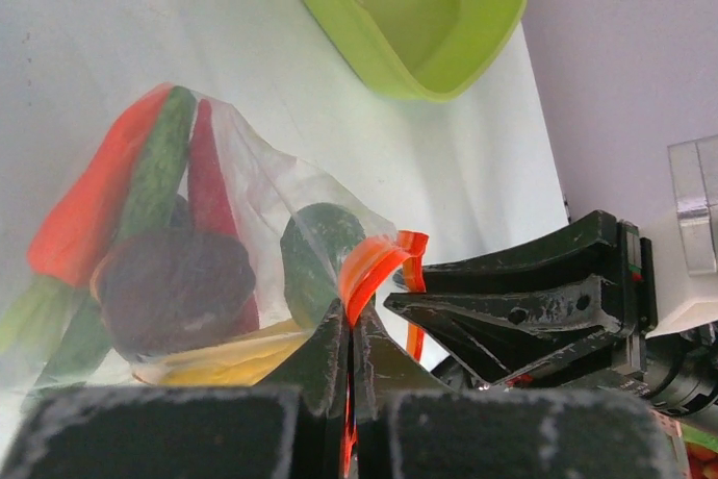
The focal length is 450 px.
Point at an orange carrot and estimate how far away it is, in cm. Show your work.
Pixel: (74, 234)
Edges: (52, 275), (161, 85)
Size in the image = √((161 − 52)² + (275 − 85)²) = 219 px
Actual size ≈ 16.3 cm
Depth = focal length × actual size / size in the image = 450 × 16.3 / 219 = 33.5 cm
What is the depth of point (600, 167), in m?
0.746
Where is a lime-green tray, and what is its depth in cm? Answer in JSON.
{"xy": [420, 46], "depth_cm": 53.3}
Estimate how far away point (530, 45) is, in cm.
74.1
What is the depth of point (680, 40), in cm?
59.7
